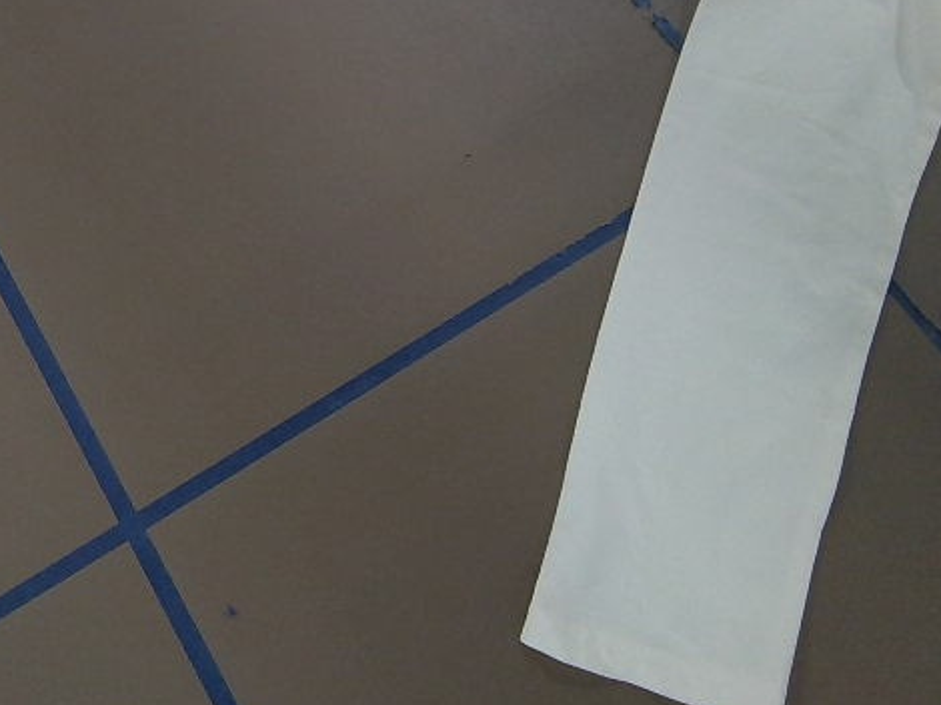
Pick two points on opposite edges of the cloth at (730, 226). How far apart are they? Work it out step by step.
Physical span ~ 13.5 cm
Endpoints: (636, 200), (889, 270)
Span in pixels = sqrt((889 - 636)**2 + (270 - 200)**2) = 263 px
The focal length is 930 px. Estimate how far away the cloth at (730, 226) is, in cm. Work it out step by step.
Distance from the camera = focal length * physical span / span in pixels = 930 * 13.5 / 263 = 47.7 cm
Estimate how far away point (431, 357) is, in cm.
49.0
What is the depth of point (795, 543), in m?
0.448
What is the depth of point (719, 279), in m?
0.495
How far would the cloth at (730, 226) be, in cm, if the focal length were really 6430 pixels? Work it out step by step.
Distance from the camera = focal length * physical span / span in pixels = 6430 * 13.5 / 263 = 330.1 cm
